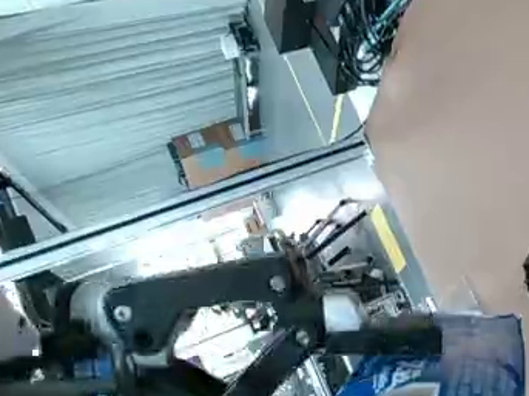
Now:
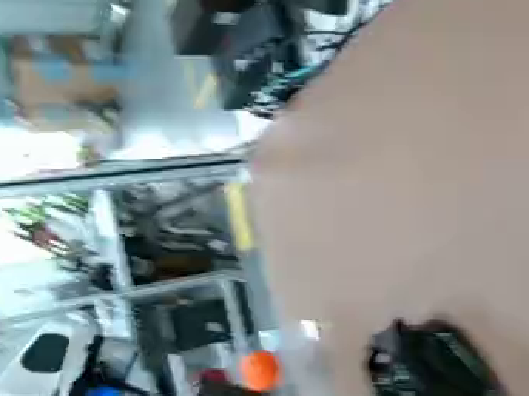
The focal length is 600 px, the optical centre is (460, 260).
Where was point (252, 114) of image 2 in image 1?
[361, 87]
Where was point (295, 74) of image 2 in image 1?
[385, 14]
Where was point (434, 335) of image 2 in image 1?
out of view
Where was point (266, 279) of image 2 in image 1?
[413, 254]
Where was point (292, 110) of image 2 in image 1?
[393, 61]
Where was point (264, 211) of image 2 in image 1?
[395, 186]
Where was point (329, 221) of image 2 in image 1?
[456, 159]
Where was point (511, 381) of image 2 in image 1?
out of view
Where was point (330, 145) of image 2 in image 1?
[438, 74]
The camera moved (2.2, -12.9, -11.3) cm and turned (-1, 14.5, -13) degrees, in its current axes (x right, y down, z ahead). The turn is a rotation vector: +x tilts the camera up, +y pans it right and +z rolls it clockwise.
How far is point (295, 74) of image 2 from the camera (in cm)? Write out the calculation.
Same point in image 1: (385, 14)
Lens distortion: small
Without the rotation = (385, 14) rotated by (1, -14.5, 13) degrees = (287, -41)
Disparity in y = -41 - 74 = -115 px
Pixels from centre = -41 - 260 = -301 px
Depth = (focal length × move down - pixels from centre × move ahead) / disparity = (600 × (-12.9) - (-301) × (-11.3)) / (-115) = (-7740 - 3401.3) / (-115) = -11141.3 / (-115) = 96.9 cm
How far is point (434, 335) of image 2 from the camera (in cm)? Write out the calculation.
Same point in image 1: out of view, so can't triangulate
Estimated depth ≈ 75.7 cm
